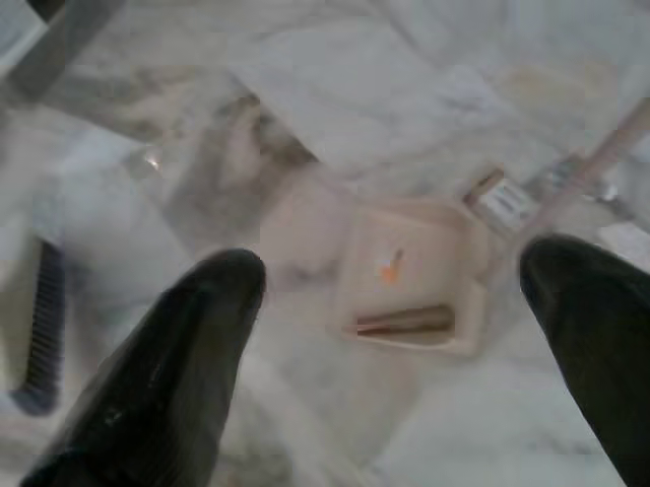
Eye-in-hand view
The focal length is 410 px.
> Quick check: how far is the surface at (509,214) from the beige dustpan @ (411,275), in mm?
approximately 224 mm
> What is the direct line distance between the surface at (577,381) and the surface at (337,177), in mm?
approximately 797 mm
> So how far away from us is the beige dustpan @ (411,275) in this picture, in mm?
approximately 772 mm
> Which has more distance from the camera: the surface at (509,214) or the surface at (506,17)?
the surface at (506,17)
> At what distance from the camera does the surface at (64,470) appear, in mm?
approximately 82 mm
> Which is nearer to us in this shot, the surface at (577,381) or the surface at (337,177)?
the surface at (577,381)
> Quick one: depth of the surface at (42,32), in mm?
approximately 874 mm
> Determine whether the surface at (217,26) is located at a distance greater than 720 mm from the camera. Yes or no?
yes
